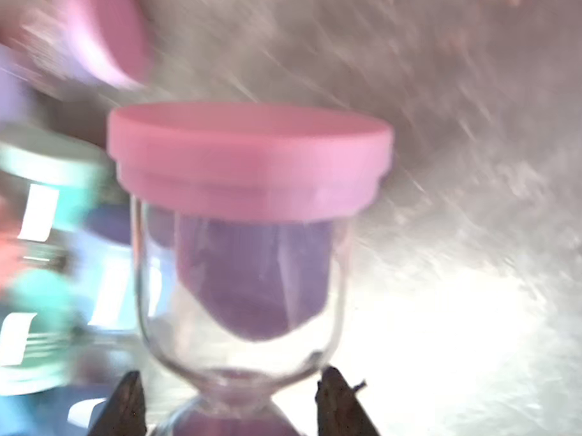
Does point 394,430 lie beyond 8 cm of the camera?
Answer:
Yes.
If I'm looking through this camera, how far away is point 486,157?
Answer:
Roughly 16.7 cm.
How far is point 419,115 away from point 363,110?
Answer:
Roughly 2.0 cm.
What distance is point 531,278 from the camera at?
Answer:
Roughly 17.4 cm.
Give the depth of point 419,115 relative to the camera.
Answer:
Roughly 16.7 cm.
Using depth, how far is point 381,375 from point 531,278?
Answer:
Roughly 6.5 cm.
